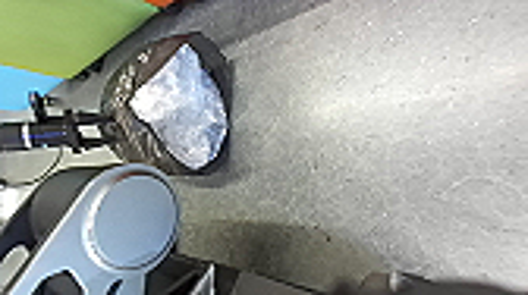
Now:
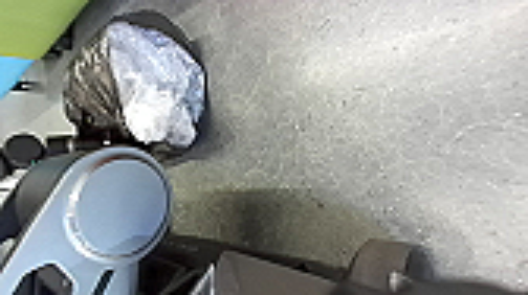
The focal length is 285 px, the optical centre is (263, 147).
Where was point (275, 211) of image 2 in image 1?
[283, 241]
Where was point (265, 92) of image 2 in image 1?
[283, 130]
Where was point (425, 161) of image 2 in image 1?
[425, 206]
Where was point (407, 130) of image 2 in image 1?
[409, 176]
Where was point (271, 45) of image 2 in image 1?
[293, 90]
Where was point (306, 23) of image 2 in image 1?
[325, 76]
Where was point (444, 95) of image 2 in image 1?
[443, 150]
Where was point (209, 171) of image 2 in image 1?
[223, 197]
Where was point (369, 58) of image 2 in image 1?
[379, 111]
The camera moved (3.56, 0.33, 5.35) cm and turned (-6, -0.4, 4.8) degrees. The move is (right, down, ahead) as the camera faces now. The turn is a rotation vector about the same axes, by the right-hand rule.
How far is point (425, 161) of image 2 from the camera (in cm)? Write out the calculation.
Match in image 1: (425, 206)
Lens distortion: small
Without the rotation = (425, 206) rotated by (6, 0.4, -4.8) degrees = (429, 162)
Parallax in x = 429 - 425 = 4 px, too small to triangulate
Depth by eye ≈ 36.4 cm
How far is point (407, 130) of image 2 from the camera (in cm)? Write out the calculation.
Match in image 1: (409, 176)
Lens distortion: small
Without the rotation = (409, 176) rotated by (6, 0.4, -4.8) degrees = (412, 134)
Parallax in x = 412 - 407 = 5 px, too small to triangulate
Depth by eye ≈ 37.6 cm
